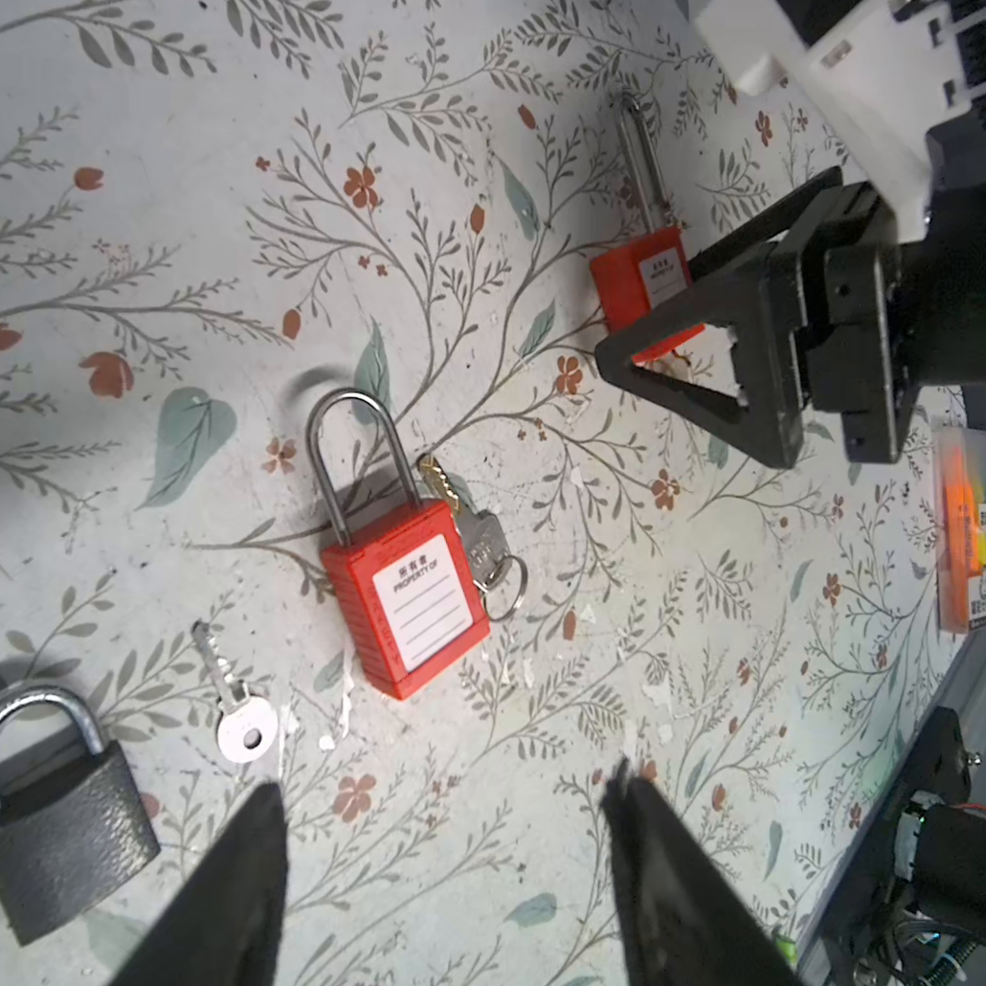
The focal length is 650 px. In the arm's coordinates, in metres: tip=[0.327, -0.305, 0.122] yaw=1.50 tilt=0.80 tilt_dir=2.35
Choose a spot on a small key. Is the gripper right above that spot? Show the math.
Small key: pixel (248, 717)
Spot straight below the gripper: (227, 678)
Offset right in the picture ≈ 0.007 m
Offset up in the picture ≈ -0.011 m
Picture right, in the arm's axes = (cos(yaw), sin(yaw)) = (cos(1.50), sin(1.50)) = (0.071, 0.997)
Picture up, in the arm's axes = (-sin(yaw), cos(yaw)) = (-0.997, 0.071)
Move = offset right · picture right + offset up · picture up = 0.007 · (0.071, 0.997) + (-0.011) · (-0.997, 0.071) = (0.011, 0.006) m
Goal = tip + move = (0.327, -0.305) + (0.011, 0.006) = (0.338, -0.299) m
Length of the move = √(0.011² + 0.006²) = 0.013 m
Lined up (within 0.02 m)? 0.013 < 0.02, so yes
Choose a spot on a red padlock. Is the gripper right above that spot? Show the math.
Red padlock: pixel (401, 577)
Spot straight below the gripper: (227, 678)
Offset right in the picture ≈ 0.044 m
Offset up in the picture ≈ 0.025 m
Picture right, in the arm's axes = (cos(yaw), sin(yaw)) = (cos(1.50), sin(1.50)) = (0.071, 0.997)
Picture up, in the arm's axes = (-sin(yaw), cos(yaw)) = (-0.997, 0.071)
Move = offset right · picture right + offset up · picture up = 0.044 · (0.071, 0.997) + 0.025 · (-0.997, 0.071) = (-0.022, 0.046) m
Goal = tip + move = (0.327, -0.305) + (-0.022, 0.046) = (0.305, -0.259) m
Length of the move = √((-0.022)² + 0.046²) = 0.051 m
Lined up (within 0.02 m)? 0.051 ≥ 0.02, so no
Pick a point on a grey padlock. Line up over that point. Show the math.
Grey padlock: pixel (62, 837)
Spot straight below the gripper: (227, 678)
Offset right in the picture ≈ -0.039 m
Offset up in the picture ≈ -0.026 m
Picture right, in the arm's axes = (cos(yaw), sin(yaw)) = (cos(1.50), sin(1.50)) = (0.071, 0.997)
Picture up, in the arm's axes = (-sin(yaw), cos(yaw)) = (-0.997, 0.071)
Move = offset right · picture right + offset up · picture up = -0.039 · (0.071, 0.997) + (-0.026) · (-0.997, 0.071) = (0.023, -0.041) m
Goal = tip + move = (0.327, -0.305) + (0.023, -0.041) = (0.350, -0.346) m
Length of the move = √(0.023² + (-0.041)²) = 0.047 m
Lined up to begin with (within 0.02 m)? 0.047 ≥ 0.02, so no
